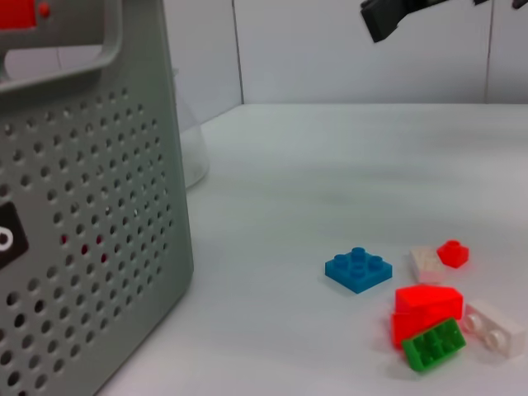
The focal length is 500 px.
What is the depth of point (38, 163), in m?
0.201
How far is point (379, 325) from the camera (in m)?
0.289
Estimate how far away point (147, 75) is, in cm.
26.2
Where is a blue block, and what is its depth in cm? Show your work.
Pixel: (358, 270)
Edge pixels: (335, 256), (380, 282)
Size in pixels = √((380 - 335)² + (282 - 256)²) = 52 px
Physical size ≈ 3.3 cm
Distance = focal length · physical size / size in pixels = 500 · 3.3 / 52 = 31.7 cm
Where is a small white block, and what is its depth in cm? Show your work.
Pixel: (503, 334)
Edge pixels: (485, 343), (504, 315)
Size in pixels = √((504 - 485)² + (343 - 315)²) = 34 px
Physical size ≈ 1.8 cm
Distance = focal length · physical size / size in pixels = 500 · 1.8 / 34 = 26.5 cm
